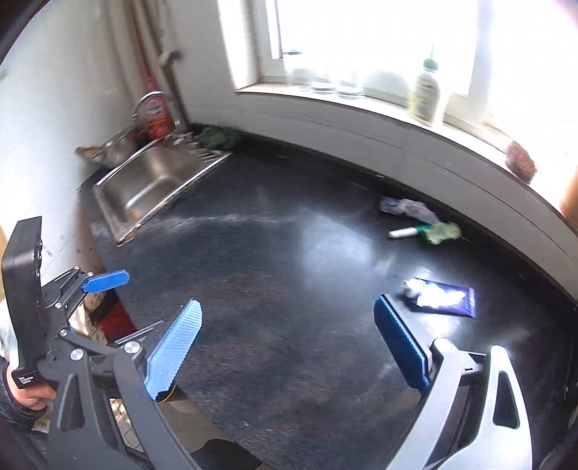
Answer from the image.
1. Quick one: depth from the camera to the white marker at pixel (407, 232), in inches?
14.7
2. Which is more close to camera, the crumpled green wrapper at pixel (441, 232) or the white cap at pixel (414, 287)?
white cap
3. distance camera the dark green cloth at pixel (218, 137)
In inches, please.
23.8
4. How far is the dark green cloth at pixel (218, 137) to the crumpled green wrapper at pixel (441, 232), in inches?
24.8
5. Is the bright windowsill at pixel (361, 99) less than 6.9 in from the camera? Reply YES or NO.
NO
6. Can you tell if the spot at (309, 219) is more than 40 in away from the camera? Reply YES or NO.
NO
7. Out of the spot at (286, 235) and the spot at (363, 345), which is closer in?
spot at (363, 345)
